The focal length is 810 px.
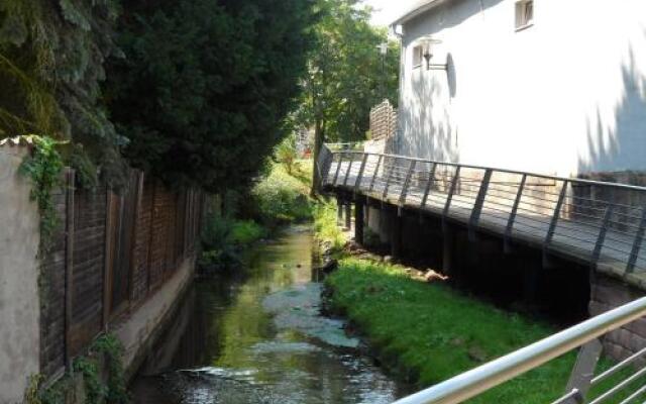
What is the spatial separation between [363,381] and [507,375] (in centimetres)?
922

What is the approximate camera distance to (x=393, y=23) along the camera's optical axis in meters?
25.9

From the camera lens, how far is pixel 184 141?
12.7 m

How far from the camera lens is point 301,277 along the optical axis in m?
22.2

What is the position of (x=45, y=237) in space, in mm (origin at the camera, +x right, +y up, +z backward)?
(-2131, -276, -6207)

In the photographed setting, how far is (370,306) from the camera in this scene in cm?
1502

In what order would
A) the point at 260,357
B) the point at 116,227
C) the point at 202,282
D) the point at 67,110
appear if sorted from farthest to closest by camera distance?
the point at 202,282 → the point at 260,357 → the point at 116,227 → the point at 67,110

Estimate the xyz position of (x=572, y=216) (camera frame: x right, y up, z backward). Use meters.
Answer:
(4.78, -0.28, -15.44)

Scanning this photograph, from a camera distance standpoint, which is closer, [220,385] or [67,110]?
[67,110]

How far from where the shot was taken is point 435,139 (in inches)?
930

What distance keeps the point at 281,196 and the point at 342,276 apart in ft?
76.1

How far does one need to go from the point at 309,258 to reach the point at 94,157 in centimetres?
1822

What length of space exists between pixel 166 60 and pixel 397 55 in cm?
3526

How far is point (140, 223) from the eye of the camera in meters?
12.5

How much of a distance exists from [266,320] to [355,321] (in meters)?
1.97

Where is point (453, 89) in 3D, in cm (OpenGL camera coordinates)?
(358, 309, -2212)

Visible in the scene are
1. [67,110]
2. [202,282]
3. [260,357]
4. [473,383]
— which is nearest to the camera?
[473,383]

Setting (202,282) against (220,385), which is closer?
(220,385)

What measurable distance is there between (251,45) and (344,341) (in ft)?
16.7

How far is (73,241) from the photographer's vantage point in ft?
25.3

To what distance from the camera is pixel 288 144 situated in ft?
166

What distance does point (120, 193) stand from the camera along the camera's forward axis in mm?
9703

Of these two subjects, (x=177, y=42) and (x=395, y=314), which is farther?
(x=395, y=314)
